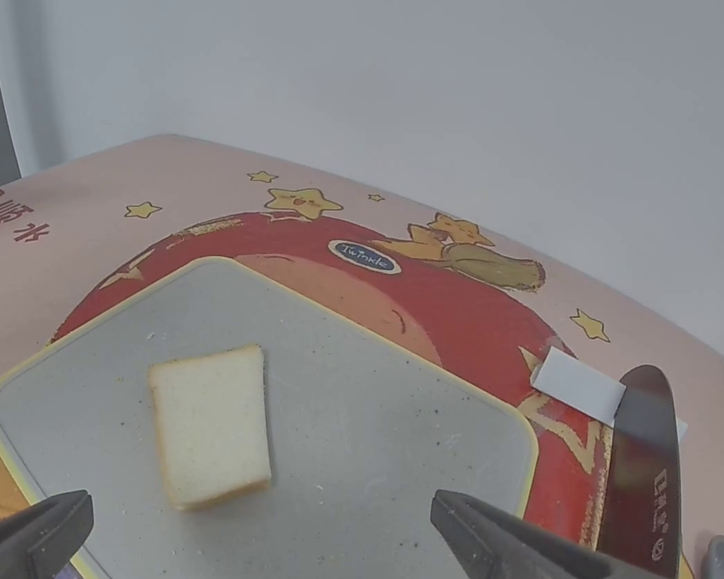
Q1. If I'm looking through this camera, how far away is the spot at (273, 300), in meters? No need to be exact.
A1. about 0.24 m

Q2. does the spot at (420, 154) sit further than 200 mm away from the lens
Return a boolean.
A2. true

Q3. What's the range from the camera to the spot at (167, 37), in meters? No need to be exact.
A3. about 0.46 m

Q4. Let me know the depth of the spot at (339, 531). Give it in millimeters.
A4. about 132 mm

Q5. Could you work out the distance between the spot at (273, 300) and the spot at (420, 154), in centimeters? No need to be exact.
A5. about 28 cm

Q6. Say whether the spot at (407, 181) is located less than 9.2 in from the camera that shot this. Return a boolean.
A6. false

